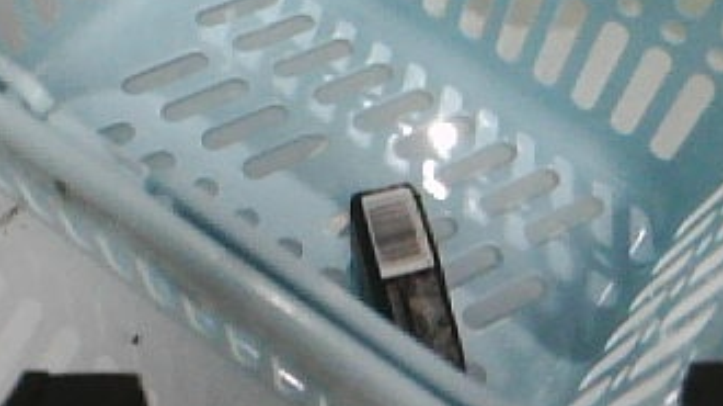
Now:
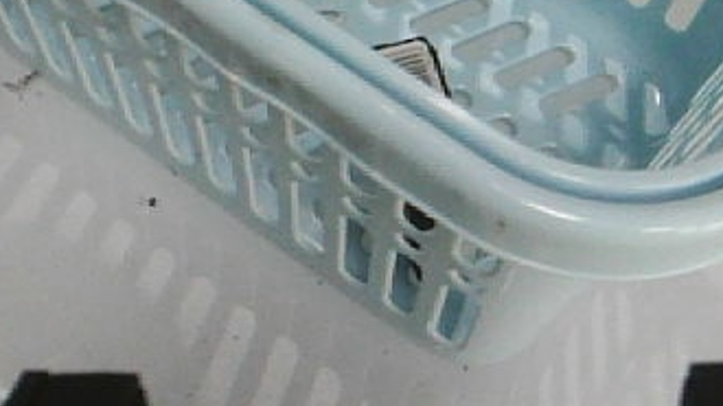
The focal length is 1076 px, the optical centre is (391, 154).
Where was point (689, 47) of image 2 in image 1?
[674, 175]
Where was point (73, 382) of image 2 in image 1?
on the gripper
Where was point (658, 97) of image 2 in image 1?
[644, 223]
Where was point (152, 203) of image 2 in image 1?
[135, 340]
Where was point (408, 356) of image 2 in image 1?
out of view
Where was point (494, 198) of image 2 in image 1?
out of view
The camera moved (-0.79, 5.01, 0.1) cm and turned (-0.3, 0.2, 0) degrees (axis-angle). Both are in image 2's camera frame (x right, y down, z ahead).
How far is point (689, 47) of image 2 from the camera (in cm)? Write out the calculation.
Match in image 1: (674, 175)
Lens distortion: small
Corrected for the turn = (674, 175) rotated by (0.3, -0.2, 0) degrees = (670, 169)
Shift in y = 169 - 47 = 122 px
Pixels from centre = 169 - 154 = 15 px
Depth = (focal length * move down - pixels from centre * move ahead) / shift = (1076 * 5.01 - 15 * 0.1) / 122 = (5390.76 - 1.5) / 122 = 5389.26 / 122 = 44.2 cm
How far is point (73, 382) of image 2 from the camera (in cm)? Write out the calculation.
Match in image 1: it moves with the camera, so can't triangulate
Depth by eye: about 10.4 cm
